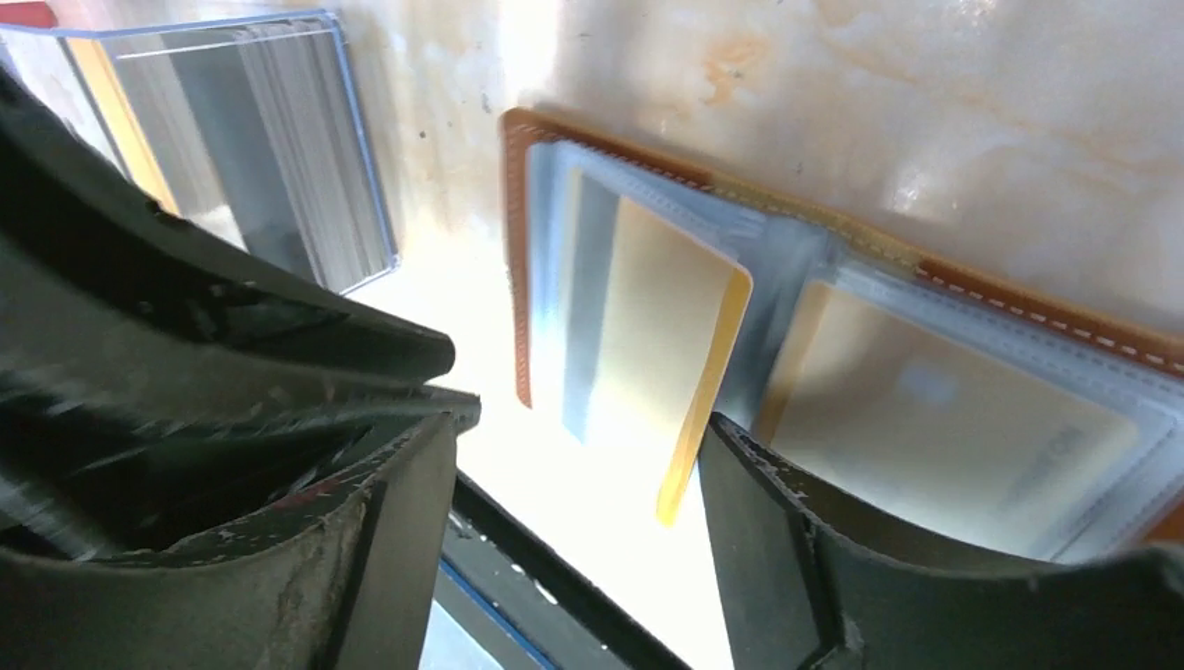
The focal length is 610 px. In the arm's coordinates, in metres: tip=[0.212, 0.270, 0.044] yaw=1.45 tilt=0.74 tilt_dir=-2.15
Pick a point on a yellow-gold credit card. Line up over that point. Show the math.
Yellow-gold credit card: pixel (649, 349)
Where the gripper would land: (620, 387)
Offset right in the image ≈ 0.009 m
Offset up in the image ≈ 0.016 m
Image right, in the arm's axes = (cos(yaw), sin(yaw)) = (cos(1.45), sin(1.45)) = (0.121, 0.993)
Image up, in the arm's axes = (-sin(yaw), cos(yaw)) = (-0.993, 0.121)
Move = offset right × image right + offset up × image up = 0.009 × (0.121, 0.993) + 0.016 × (-0.993, 0.121) = (-0.015, 0.011) m
New position = tip + move = (0.212, 0.270) + (-0.015, 0.011) = (0.197, 0.281) m
Distance to move = √((-0.015)² + 0.011²) = 0.019 m
Lined up to begin with (within 0.02 m)? 0.019 < 0.02, so yes
